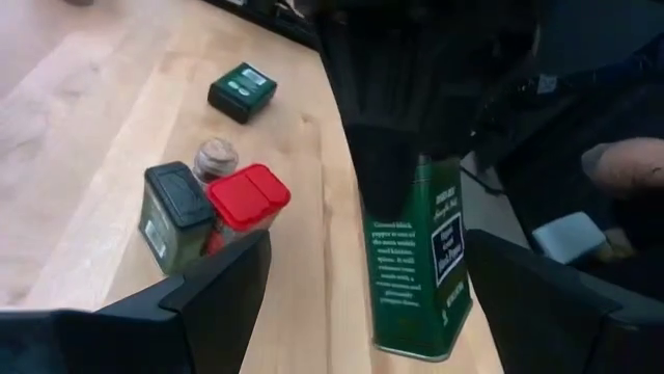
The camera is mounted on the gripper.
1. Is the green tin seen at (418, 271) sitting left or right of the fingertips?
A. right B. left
A. right
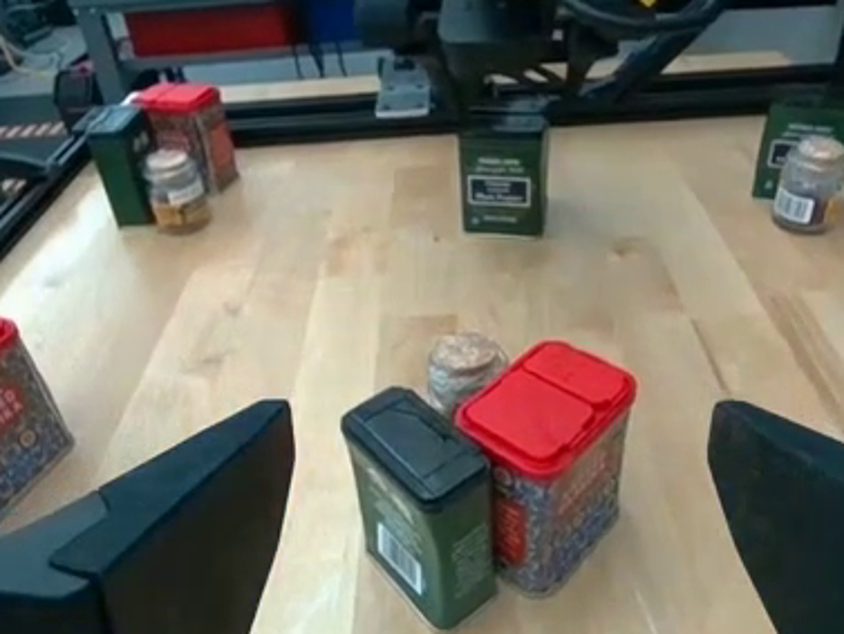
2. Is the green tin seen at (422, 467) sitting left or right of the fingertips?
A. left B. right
A. left
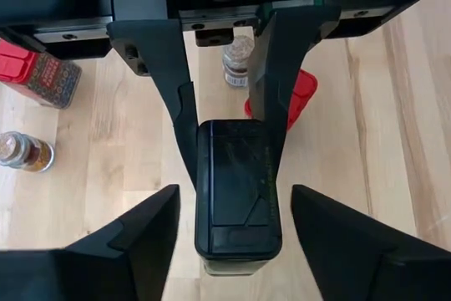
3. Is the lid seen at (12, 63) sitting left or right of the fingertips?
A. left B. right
A. left
